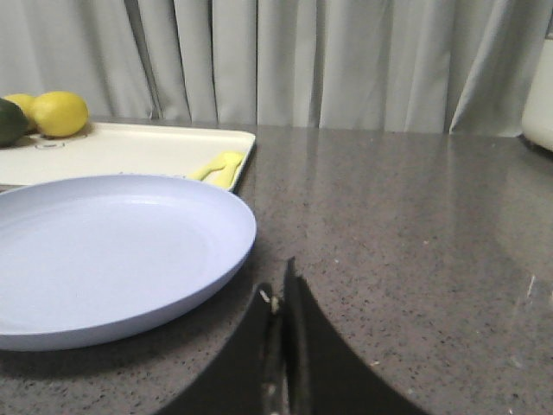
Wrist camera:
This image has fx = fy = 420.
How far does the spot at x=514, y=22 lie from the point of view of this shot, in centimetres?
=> Looks like 65.4 cm.
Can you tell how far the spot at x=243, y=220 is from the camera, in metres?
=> The spot at x=243, y=220 sits about 0.330 m away.
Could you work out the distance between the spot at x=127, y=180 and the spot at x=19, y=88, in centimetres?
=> That's roughly 53.4 cm.
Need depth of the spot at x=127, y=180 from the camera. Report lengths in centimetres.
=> Close to 39.6 cm.
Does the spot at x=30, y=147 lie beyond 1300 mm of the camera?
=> nope
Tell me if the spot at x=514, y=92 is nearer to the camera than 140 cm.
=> yep
